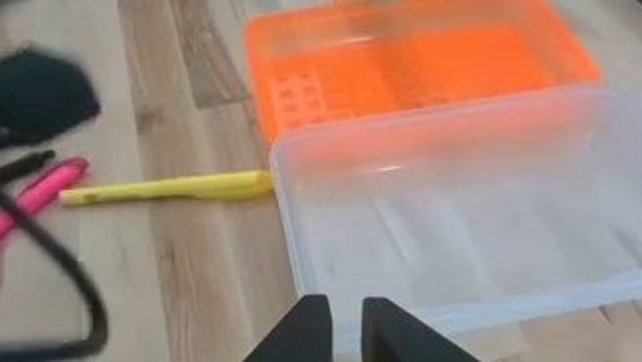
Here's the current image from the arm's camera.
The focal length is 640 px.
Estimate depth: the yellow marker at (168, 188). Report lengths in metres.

0.392 metres

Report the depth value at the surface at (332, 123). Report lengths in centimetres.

37.9 centimetres

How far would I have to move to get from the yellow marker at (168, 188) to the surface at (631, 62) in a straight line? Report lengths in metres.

0.337 metres

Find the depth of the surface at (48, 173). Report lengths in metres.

0.407 metres

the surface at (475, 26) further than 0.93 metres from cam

no

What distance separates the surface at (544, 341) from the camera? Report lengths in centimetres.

32.5 centimetres

